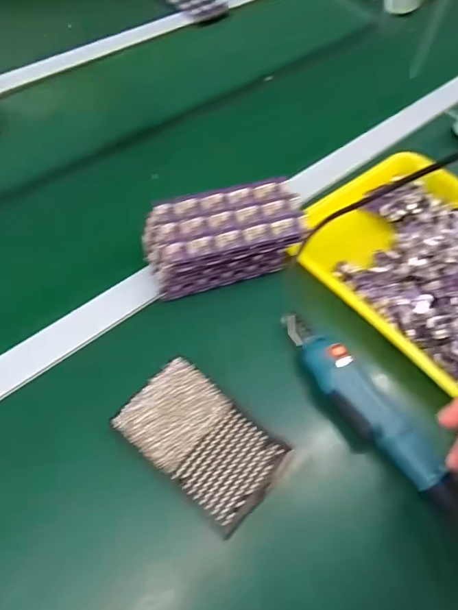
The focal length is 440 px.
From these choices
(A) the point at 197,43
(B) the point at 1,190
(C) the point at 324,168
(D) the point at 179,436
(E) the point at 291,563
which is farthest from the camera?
(A) the point at 197,43

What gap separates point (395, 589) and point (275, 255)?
358 mm

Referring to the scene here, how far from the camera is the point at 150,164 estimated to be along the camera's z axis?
3.503 ft

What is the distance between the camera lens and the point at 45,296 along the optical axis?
3.185 feet

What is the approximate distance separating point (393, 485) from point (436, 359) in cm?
12.6

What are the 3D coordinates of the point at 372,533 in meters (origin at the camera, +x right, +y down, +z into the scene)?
(0.150, 0.239, 0.463)

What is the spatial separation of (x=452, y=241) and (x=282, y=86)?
68.7cm

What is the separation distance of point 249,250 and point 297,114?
70.6 cm

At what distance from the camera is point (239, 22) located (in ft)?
3.175

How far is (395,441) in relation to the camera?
1.244 feet

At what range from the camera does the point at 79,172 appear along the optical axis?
3.242 ft

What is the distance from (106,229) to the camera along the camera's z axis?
105.4 centimetres

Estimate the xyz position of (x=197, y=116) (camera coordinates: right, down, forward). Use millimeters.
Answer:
(-77, -455, 1074)

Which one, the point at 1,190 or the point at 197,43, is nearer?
the point at 1,190

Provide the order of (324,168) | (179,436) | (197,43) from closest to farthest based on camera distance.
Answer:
(179,436)
(324,168)
(197,43)

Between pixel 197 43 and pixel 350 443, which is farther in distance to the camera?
pixel 197 43

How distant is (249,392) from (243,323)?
0.086 meters

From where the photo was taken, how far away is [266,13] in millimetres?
953

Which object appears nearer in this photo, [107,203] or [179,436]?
[179,436]

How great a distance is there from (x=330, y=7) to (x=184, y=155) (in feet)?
1.442

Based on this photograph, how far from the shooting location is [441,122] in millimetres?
663

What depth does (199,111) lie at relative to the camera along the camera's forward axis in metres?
1.072

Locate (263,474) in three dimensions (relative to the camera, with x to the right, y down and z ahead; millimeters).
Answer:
(29, 142, 372)
